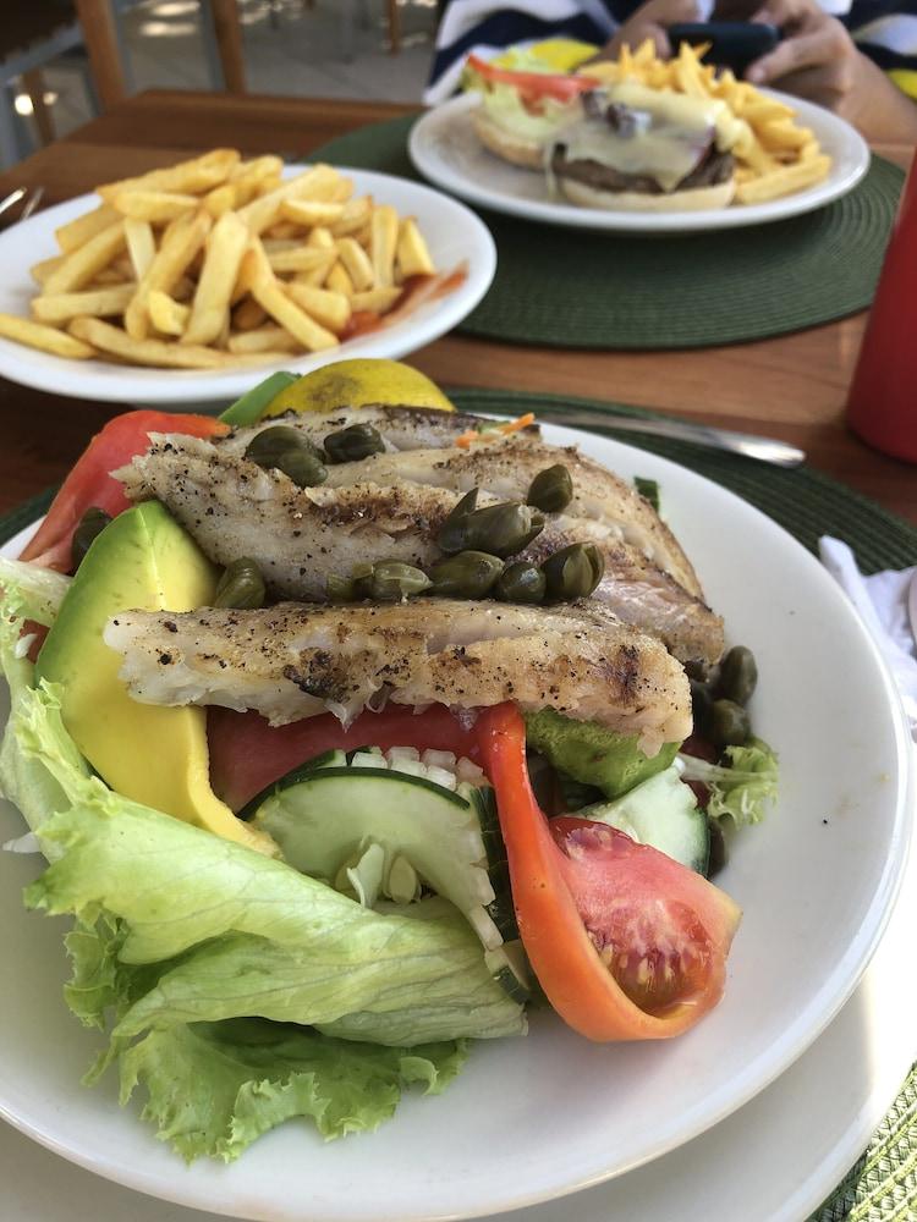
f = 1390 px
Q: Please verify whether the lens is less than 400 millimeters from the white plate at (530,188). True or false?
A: False.
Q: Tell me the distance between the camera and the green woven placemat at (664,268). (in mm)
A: Around 723 millimeters.
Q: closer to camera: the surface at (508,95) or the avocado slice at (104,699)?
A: The avocado slice at (104,699).
